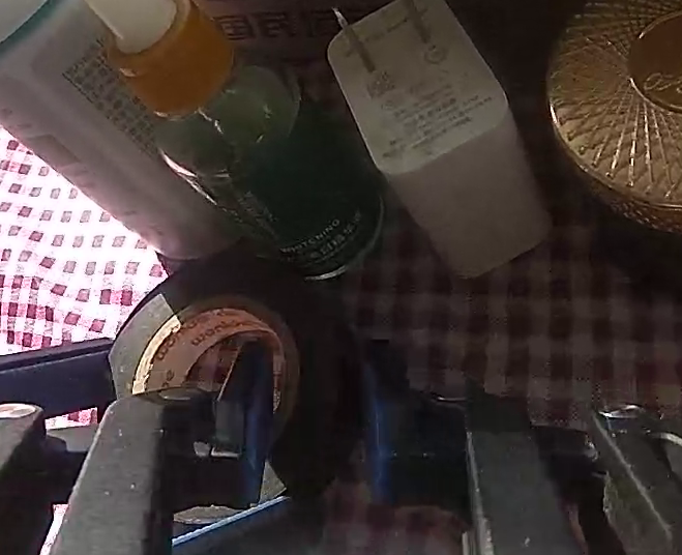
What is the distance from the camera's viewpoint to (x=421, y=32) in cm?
14.6

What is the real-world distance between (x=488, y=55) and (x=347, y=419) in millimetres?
100

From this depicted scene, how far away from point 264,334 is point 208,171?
1.42 inches

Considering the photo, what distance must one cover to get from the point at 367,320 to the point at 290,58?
8.8 centimetres

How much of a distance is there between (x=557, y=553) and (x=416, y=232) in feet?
0.407

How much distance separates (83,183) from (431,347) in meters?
0.087

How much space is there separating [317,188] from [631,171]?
2.60 inches

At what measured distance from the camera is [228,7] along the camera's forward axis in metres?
0.204

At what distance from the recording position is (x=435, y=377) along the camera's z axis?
16.7 centimetres

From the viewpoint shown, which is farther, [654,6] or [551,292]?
[551,292]

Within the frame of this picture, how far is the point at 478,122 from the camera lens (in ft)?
0.435

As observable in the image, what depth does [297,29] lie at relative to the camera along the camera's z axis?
0.205 meters

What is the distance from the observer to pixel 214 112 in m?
0.139

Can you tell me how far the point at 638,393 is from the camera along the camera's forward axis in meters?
0.146

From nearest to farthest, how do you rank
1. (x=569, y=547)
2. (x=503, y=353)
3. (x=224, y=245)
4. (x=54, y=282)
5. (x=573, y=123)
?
(x=569, y=547) < (x=573, y=123) < (x=503, y=353) < (x=224, y=245) < (x=54, y=282)

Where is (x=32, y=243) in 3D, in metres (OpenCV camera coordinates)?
(-0.098, -0.009, 0.233)

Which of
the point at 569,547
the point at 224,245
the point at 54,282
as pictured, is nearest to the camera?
the point at 569,547

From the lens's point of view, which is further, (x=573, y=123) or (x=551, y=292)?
(x=551, y=292)

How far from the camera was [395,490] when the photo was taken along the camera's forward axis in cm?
9.6

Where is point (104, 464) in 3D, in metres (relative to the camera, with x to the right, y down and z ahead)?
(-0.026, 0.021, 0.080)

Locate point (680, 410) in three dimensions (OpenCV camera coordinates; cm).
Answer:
(6.7, 2.8, 14.2)

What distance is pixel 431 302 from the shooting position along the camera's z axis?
6.86 inches

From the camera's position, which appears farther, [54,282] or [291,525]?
[54,282]
